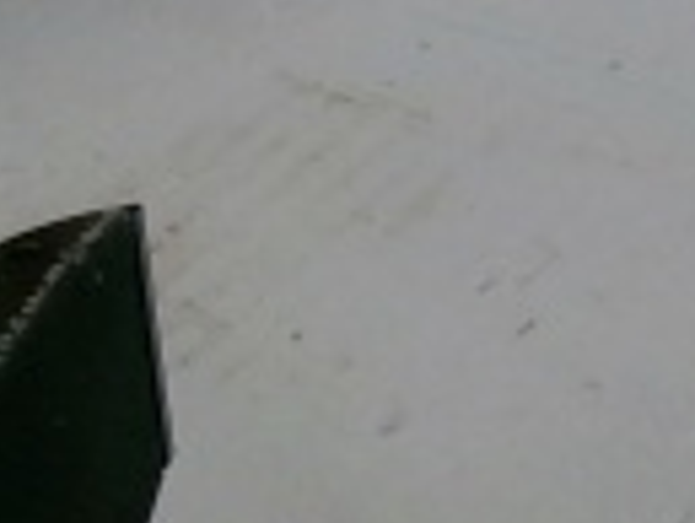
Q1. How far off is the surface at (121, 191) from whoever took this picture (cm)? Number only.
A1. 27.4

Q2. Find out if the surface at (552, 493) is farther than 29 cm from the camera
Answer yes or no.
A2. No.

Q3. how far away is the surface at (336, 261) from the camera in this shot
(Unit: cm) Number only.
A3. 24.0

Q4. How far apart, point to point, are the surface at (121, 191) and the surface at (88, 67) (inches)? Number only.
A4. 2.4

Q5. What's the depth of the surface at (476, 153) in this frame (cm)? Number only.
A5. 25.8

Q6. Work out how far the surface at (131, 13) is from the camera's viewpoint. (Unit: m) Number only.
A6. 0.340

